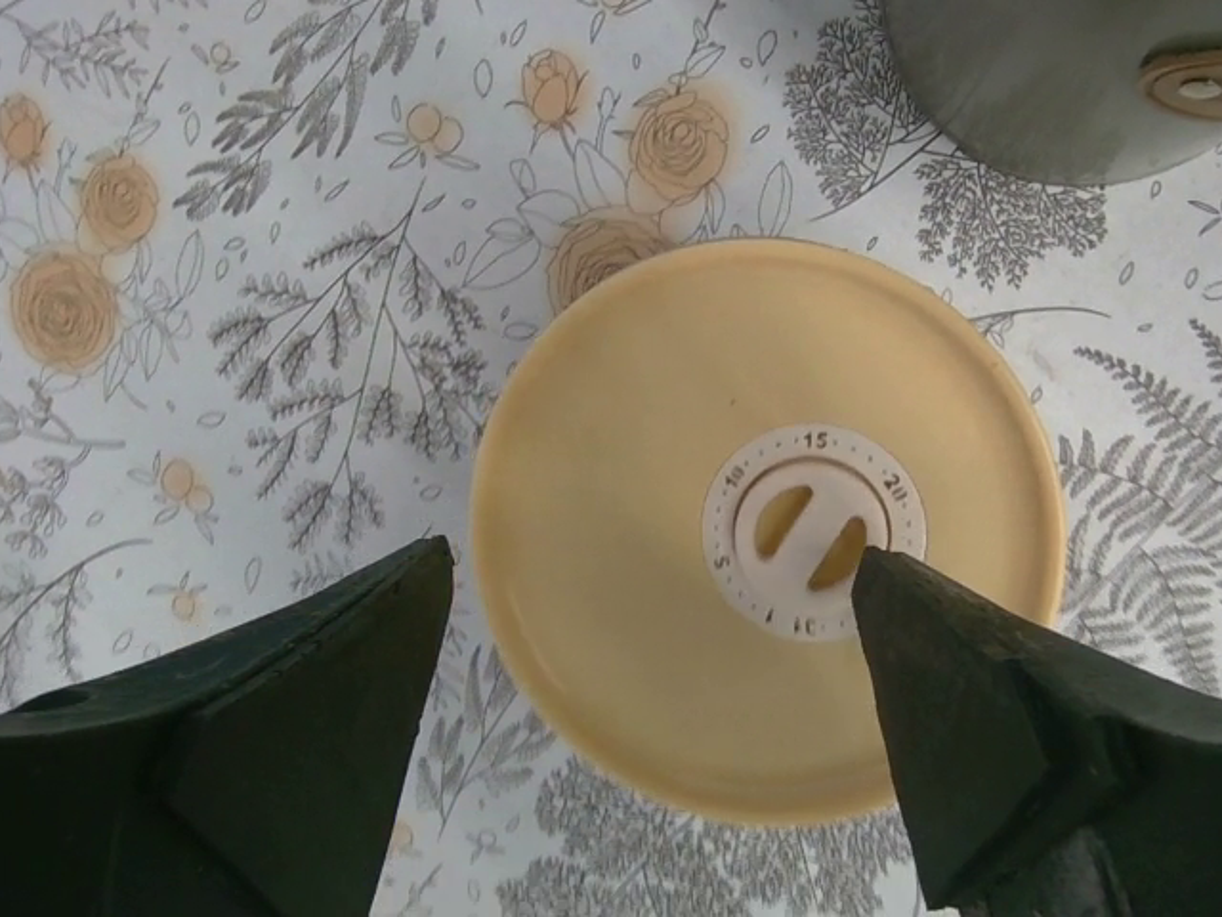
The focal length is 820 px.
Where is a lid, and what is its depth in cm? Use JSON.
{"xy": [760, 415], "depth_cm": 15.9}
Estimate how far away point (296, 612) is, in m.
0.108
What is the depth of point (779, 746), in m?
0.163
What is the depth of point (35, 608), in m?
0.280
